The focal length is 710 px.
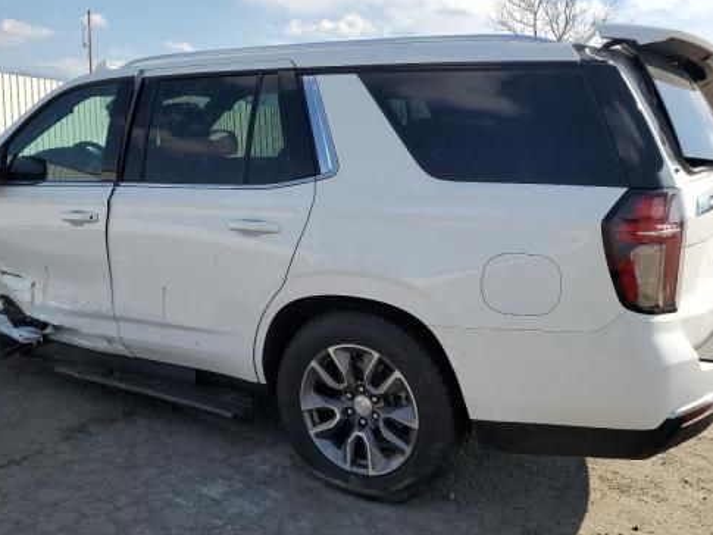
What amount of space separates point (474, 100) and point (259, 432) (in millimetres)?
2141

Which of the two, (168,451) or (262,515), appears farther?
(168,451)

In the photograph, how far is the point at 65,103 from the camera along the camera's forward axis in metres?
4.12

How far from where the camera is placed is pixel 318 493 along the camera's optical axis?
3.28 m

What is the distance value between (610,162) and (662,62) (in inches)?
32.3

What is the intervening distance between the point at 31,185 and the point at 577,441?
10.6 ft

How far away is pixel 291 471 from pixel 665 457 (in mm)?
1935

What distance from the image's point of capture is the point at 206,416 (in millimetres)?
4097

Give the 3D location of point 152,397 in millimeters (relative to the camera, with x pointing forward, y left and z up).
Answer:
(4183, 1227, -781)

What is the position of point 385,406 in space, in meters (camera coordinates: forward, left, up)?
(3.12, -0.13, -0.61)

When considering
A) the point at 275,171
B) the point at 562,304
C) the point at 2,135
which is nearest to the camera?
the point at 562,304

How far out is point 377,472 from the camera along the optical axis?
3172mm

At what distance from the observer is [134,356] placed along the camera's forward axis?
387 cm

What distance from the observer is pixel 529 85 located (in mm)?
2825

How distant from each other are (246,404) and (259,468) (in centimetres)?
32

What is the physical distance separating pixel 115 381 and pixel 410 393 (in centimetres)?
190

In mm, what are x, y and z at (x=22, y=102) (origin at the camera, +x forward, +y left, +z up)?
(14547, 7004, 3472)

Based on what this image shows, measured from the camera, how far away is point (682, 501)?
131 inches

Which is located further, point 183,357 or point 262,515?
point 183,357

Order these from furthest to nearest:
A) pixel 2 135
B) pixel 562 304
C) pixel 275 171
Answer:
pixel 2 135 → pixel 275 171 → pixel 562 304

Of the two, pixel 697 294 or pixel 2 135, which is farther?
pixel 2 135

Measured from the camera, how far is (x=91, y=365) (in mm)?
4129

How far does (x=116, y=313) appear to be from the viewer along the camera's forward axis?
3.78 metres
